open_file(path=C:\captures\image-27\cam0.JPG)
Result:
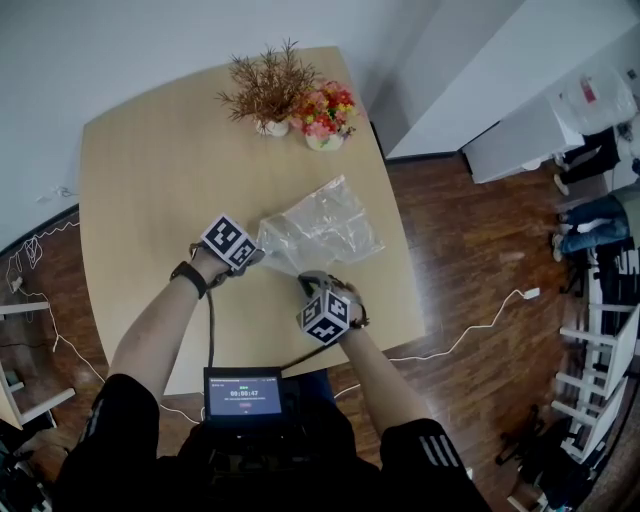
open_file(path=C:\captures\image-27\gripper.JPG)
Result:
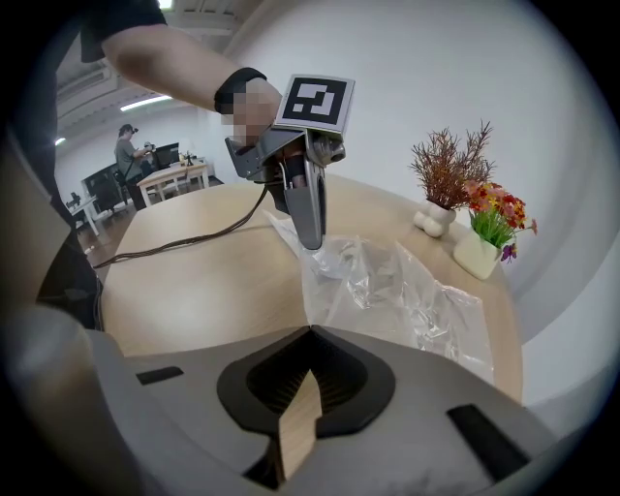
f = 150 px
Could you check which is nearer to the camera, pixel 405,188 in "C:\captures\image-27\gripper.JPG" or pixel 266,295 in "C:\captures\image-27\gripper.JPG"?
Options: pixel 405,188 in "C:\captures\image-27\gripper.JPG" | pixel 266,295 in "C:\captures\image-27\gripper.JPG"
pixel 266,295 in "C:\captures\image-27\gripper.JPG"

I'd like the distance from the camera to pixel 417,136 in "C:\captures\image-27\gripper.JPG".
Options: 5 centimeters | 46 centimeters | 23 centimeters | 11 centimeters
46 centimeters

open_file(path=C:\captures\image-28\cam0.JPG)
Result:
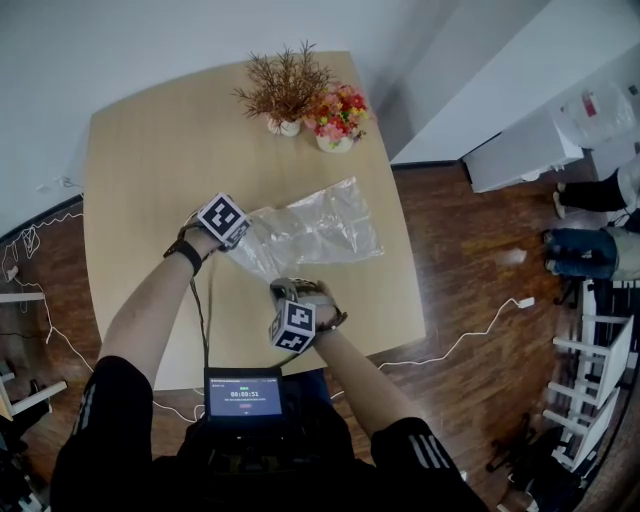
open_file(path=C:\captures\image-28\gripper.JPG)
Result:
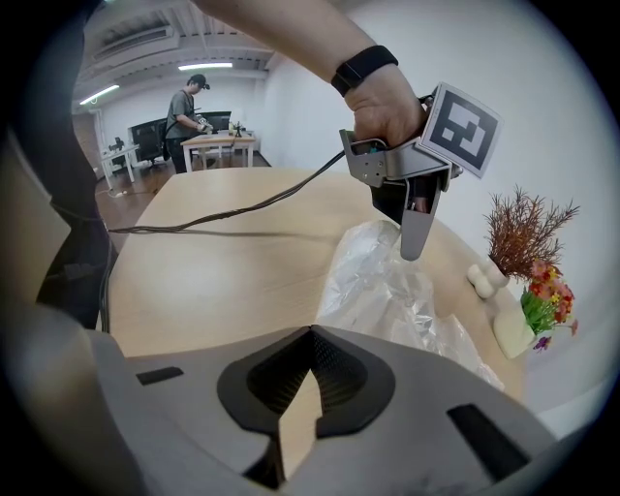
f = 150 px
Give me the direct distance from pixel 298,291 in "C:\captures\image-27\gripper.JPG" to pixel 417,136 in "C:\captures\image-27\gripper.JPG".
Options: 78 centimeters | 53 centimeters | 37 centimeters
78 centimeters

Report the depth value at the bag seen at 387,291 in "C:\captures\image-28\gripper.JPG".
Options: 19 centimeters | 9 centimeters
19 centimeters

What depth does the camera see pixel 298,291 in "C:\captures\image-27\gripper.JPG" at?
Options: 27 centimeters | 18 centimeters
18 centimeters

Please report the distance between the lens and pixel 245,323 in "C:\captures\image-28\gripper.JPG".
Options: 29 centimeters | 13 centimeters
13 centimeters

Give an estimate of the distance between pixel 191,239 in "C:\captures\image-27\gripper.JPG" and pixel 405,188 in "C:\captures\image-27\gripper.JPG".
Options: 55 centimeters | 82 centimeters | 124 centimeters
82 centimeters

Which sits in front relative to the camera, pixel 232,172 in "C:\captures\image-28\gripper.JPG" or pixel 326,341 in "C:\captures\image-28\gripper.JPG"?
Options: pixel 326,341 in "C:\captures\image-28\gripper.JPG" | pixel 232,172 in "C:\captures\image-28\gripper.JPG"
pixel 326,341 in "C:\captures\image-28\gripper.JPG"

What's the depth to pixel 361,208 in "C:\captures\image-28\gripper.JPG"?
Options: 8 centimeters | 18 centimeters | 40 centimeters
40 centimeters

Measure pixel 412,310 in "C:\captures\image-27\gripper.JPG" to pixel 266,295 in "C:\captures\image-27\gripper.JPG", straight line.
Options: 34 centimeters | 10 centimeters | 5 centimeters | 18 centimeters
18 centimeters

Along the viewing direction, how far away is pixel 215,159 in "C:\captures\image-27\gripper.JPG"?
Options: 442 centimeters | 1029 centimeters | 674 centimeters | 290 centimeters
290 centimeters

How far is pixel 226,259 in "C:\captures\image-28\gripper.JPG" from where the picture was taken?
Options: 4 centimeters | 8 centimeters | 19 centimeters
19 centimeters

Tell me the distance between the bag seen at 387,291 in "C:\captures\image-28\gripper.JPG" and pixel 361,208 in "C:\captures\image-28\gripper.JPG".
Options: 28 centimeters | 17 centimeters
28 centimeters

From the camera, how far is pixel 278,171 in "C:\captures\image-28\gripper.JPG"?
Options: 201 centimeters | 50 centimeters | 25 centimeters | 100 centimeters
50 centimeters

